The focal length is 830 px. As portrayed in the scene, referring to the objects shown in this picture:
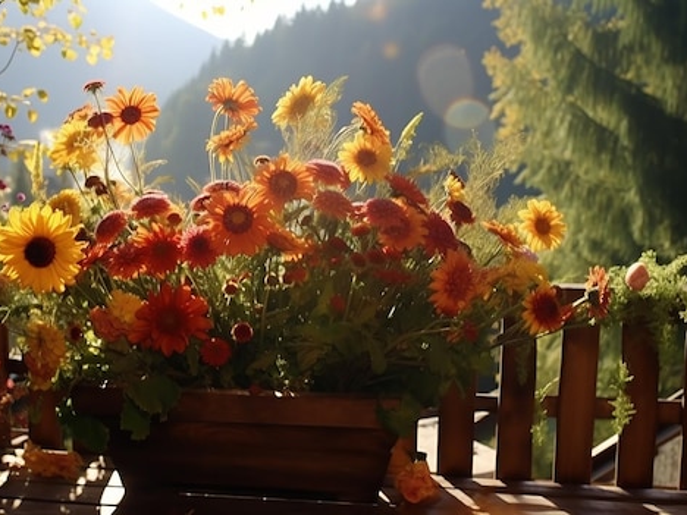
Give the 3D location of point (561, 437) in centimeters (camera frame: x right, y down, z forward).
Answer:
(45, 37, 172)

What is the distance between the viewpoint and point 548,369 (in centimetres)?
663

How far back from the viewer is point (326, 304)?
1.04 meters

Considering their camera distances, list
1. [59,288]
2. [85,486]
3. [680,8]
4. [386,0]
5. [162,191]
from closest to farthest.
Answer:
[59,288] → [162,191] → [85,486] → [680,8] → [386,0]

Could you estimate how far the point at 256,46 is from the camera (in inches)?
259

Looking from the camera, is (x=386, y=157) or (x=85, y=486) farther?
(x=85, y=486)

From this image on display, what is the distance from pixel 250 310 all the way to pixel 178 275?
0.11 metres

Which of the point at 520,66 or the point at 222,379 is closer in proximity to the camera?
the point at 222,379

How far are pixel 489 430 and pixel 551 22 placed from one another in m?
3.97

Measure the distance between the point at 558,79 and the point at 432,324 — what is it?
635 cm

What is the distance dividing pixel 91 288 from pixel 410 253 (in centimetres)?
43

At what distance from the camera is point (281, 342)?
1078 millimetres

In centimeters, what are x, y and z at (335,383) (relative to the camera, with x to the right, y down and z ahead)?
(-1, 17, 113)

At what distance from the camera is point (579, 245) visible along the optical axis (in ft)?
22.4

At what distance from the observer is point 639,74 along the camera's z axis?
22.7ft

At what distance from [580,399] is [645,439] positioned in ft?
0.53

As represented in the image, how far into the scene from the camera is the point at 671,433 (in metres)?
3.45

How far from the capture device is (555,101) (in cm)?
692

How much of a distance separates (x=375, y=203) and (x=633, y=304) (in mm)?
801

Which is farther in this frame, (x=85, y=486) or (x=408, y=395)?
(x=85, y=486)

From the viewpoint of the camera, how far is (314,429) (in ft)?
3.55

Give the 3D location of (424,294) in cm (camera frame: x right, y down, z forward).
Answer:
(11, 5, 110)

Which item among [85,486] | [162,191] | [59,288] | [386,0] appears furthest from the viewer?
[386,0]
